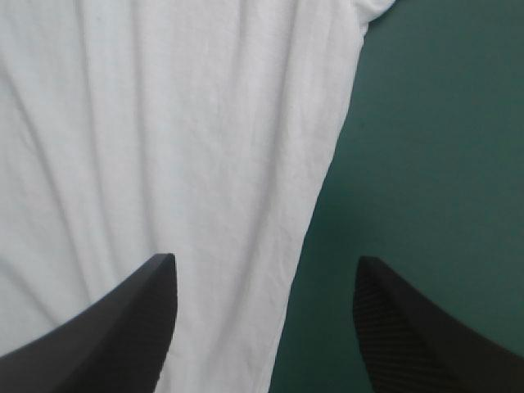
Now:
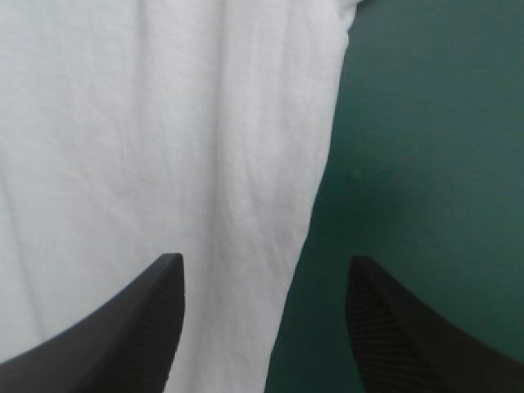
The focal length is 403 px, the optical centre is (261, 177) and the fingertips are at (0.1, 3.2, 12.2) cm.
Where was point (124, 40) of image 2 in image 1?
[229, 38]
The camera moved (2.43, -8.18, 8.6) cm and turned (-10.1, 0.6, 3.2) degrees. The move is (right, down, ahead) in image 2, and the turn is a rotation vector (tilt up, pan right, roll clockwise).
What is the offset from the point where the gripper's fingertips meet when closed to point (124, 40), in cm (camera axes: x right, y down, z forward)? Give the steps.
Match in image 1: (229, 38)
Lens distortion: small
Corrected for the turn = (229, 38) rotated by (10.1, -0.6, -3.2) degrees = (211, -45)
Parallax in x = 211 - 124 = 87 px
Pixels from centre = 211 - 261 = -50 px
Depth = (focal length * move right - pixels from centre * move ahead) / parallax = (403 * 2.43 - (-50) * 8.6) / 87 = (979.29 - (-430)) / 87 = 1409.29 / 87 = 16.2 cm
Right of the camera = (x - centre x) * depth / focal length = (124 - 261) * 16.2 / 403 = -5.5 cm
Down from the camera = (y - centre y) * depth / focal length = (40 - 177) * 16.2 / 403 = -5.5 cm
From the fingertips = (right, down, depth) - fingertips = (-5.5, -5.5, 16.2) - (0.1, 3.2, 12.2) = (-5.6, -8.7, 4.0) cm
Would closing now pinch that exact spot? no
